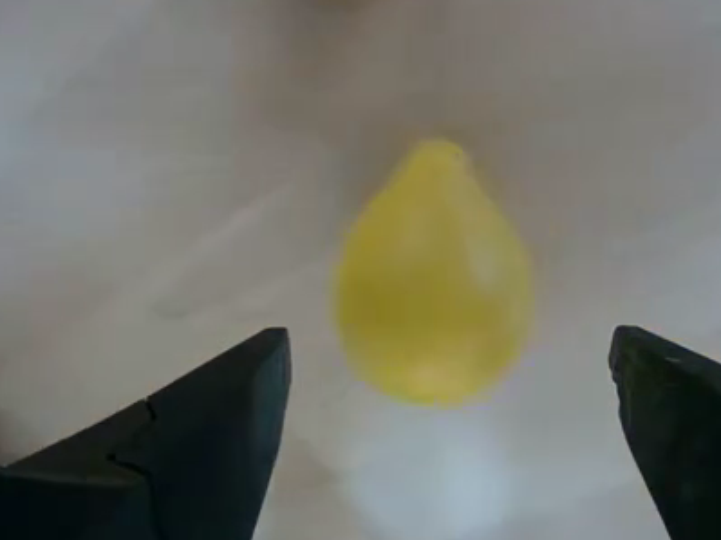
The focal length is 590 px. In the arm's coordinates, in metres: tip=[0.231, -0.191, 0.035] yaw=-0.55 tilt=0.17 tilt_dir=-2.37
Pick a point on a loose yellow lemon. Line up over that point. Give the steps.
Loose yellow lemon: pixel (430, 273)
Where the gripper would land: (430, 251)
Offset right in the picture ≈ 0.001 m
Offset up in the picture ≈ -0.005 m
Picture right, in the arm's axes = (cos(yaw), sin(yaw)) = (cos(-0.55), sin(-0.55)) = (0.853, -0.523)
Picture up, in the arm's axes = (-sin(yaw), cos(yaw)) = (0.523, 0.853)
Move = offset right × picture right + offset up × picture up = 0.001 × (0.853, -0.523) + (-0.005) × (0.523, 0.853) = (-0.002, -0.005) m
Target = tip + move = (0.231, -0.191) + (-0.002, -0.005) = (0.229, -0.196) m
Length of the move = √((-0.002)² + (-0.005)²) = 0.005 m
Lined up already (within 0.02 m)? 0.005 < 0.02, so yes
